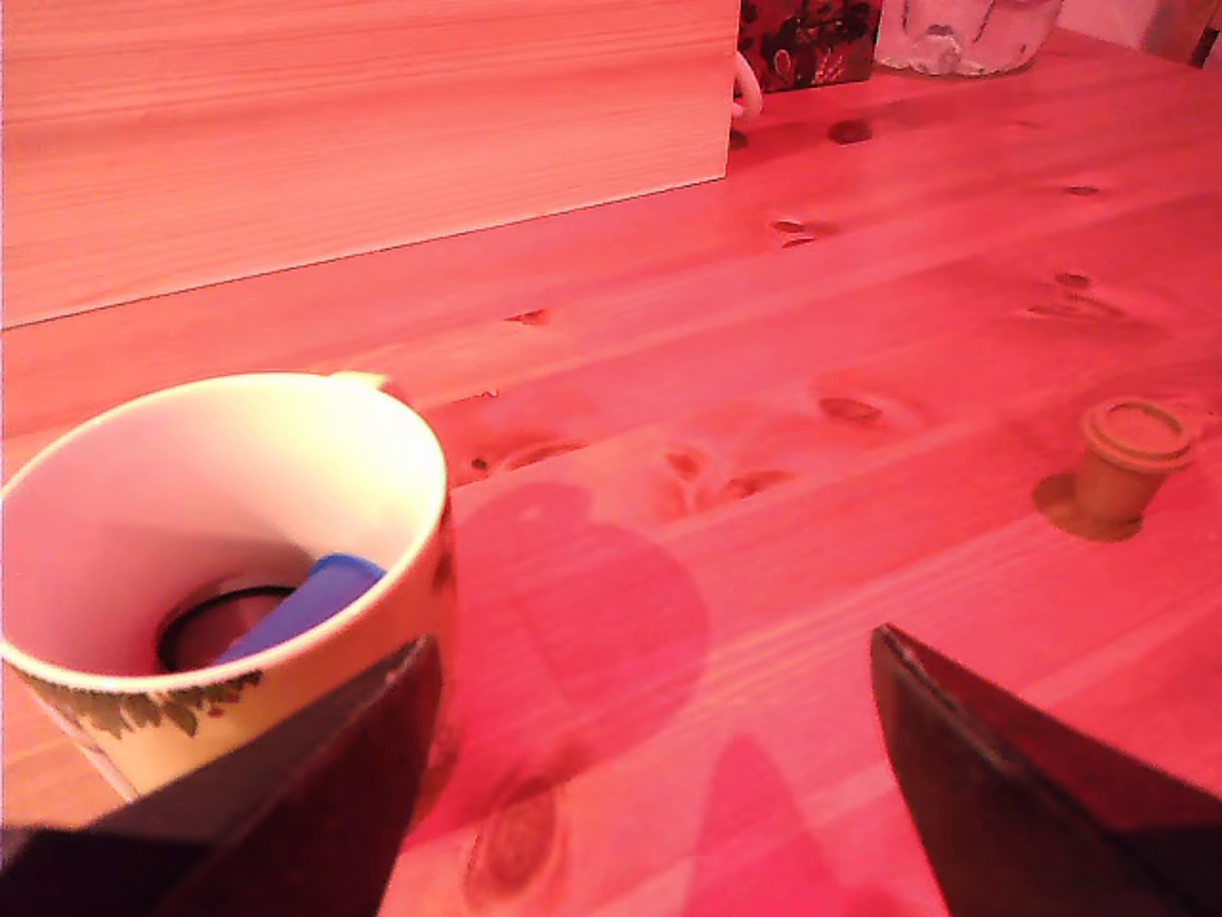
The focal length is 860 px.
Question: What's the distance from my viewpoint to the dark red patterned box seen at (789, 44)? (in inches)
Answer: 21.9

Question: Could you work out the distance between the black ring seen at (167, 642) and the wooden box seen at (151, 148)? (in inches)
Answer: 9.0

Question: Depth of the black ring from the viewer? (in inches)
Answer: 7.9

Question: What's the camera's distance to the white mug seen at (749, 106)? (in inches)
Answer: 19.6

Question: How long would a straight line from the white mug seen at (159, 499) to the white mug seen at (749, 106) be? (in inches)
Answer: 16.3

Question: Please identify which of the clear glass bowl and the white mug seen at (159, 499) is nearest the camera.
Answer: white mug

